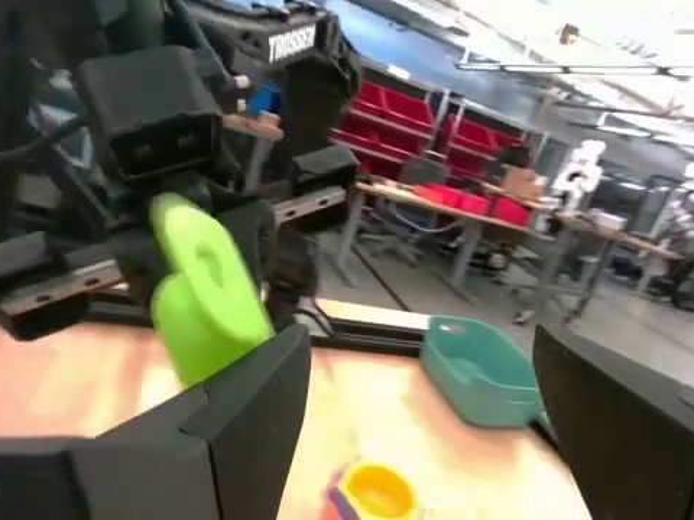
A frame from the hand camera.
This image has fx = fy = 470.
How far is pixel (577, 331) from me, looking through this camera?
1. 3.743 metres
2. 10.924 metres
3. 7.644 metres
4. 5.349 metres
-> 1.
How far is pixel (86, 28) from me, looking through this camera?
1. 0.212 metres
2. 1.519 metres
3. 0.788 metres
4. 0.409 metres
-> 1.
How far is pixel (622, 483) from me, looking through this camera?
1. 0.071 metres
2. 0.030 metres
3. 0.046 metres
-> 1.
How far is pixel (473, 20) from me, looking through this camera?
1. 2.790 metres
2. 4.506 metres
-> 2.
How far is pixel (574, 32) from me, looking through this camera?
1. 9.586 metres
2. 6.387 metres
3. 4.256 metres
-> 3.
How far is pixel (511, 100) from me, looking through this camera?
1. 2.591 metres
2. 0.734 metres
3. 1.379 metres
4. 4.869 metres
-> 4.
